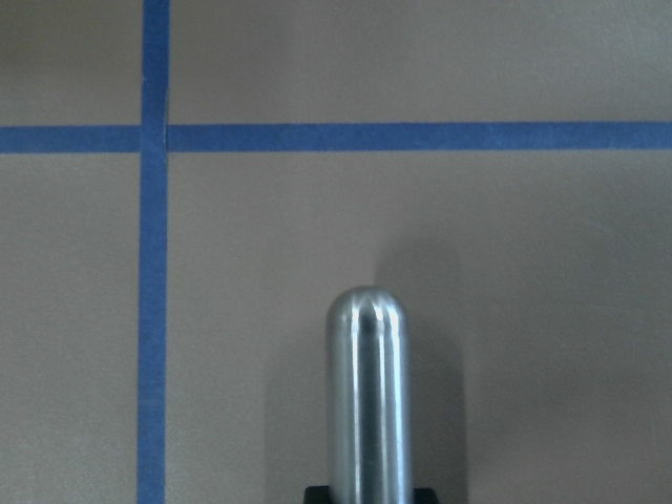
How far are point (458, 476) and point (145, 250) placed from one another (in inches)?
5.27

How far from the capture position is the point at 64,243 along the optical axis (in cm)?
17.2

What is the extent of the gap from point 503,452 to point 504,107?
0.119 meters

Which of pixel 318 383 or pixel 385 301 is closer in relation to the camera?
pixel 385 301

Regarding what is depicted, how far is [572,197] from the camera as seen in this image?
6.61 inches

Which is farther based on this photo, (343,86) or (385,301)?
(343,86)

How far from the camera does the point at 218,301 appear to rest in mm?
171

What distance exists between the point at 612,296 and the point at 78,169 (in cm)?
19.1

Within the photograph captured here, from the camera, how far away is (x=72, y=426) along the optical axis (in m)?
0.171

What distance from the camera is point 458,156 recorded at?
16.9 cm

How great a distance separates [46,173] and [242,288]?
8.1 cm

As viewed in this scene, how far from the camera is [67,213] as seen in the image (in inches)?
6.80

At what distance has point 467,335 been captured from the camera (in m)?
0.168

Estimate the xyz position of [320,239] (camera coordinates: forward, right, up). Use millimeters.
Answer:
(170, -6, 5)

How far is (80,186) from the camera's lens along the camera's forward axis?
0.566 ft

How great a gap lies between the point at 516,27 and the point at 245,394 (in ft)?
0.520

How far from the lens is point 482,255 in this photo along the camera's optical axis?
0.168 m

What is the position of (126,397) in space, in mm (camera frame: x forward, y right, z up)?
(171, -74, -50)

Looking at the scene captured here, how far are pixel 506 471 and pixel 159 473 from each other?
0.120 meters

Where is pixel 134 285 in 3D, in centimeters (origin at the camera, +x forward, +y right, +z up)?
(17.2, -7.1, -1.1)
